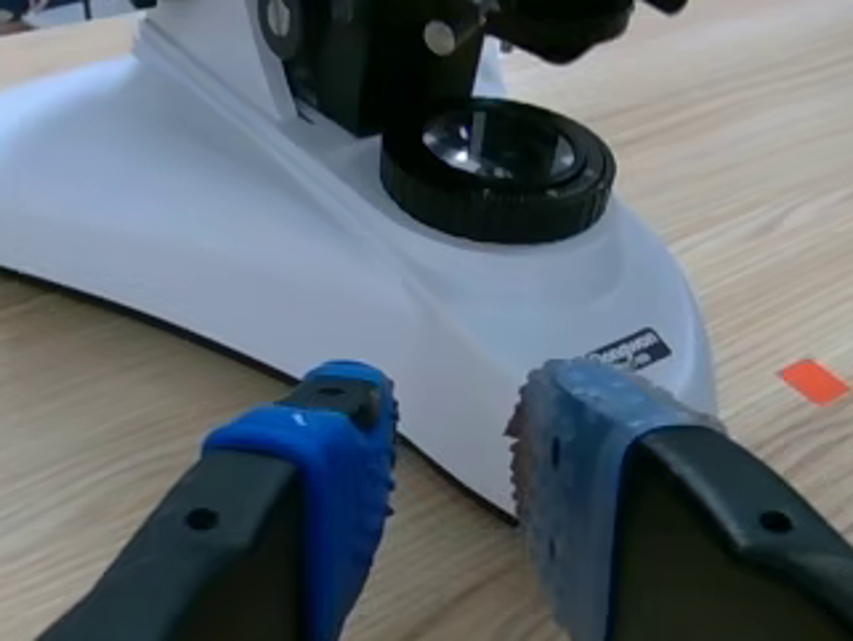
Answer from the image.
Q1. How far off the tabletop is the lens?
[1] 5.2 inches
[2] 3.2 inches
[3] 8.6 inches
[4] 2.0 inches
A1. 3

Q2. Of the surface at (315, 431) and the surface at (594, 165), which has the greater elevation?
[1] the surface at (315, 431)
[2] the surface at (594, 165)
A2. 1

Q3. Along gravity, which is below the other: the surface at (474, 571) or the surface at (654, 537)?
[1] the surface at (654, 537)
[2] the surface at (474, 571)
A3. 2

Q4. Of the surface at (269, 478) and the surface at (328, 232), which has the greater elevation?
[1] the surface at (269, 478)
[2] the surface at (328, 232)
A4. 1

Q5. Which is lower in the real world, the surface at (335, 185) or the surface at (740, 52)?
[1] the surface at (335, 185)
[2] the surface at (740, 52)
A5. 2

